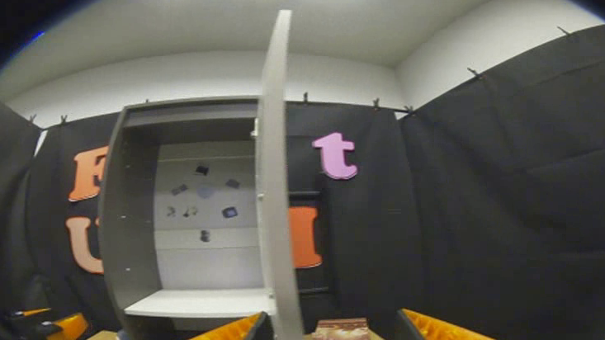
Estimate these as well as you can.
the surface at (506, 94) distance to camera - 86.9 cm.
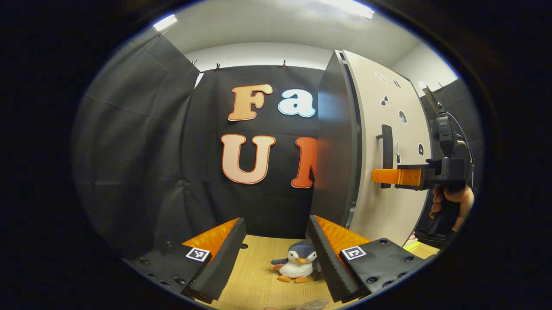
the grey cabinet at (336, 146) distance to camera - 37.2 cm.
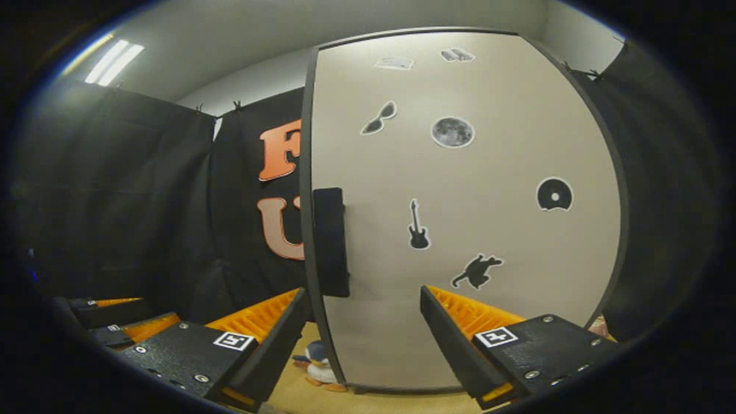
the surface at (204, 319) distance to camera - 83.4 cm.
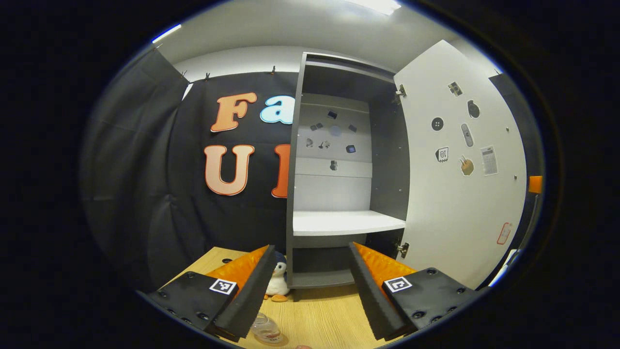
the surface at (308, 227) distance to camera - 36.9 cm.
